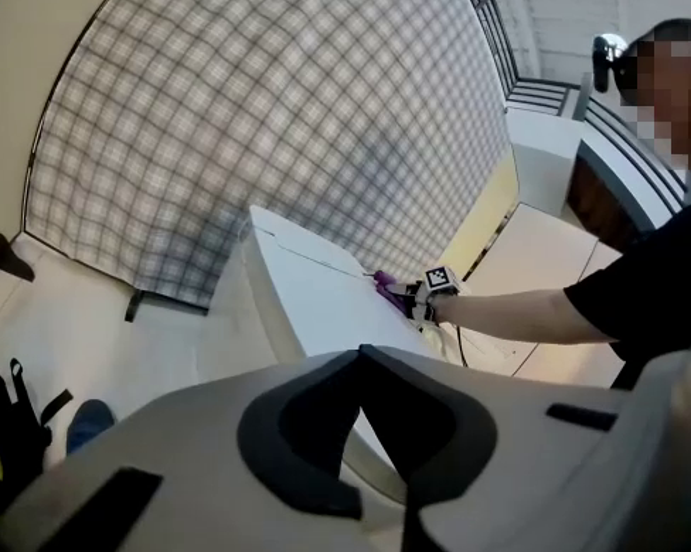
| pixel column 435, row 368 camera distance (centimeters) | 7.0 |
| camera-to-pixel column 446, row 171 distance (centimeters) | 100.3 |
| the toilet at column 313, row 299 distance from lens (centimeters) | 34.0 |
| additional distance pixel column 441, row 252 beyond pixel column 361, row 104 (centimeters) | 85.7 |
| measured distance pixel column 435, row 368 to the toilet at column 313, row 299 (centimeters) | 28.2 |
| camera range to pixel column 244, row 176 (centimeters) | 55.7 |
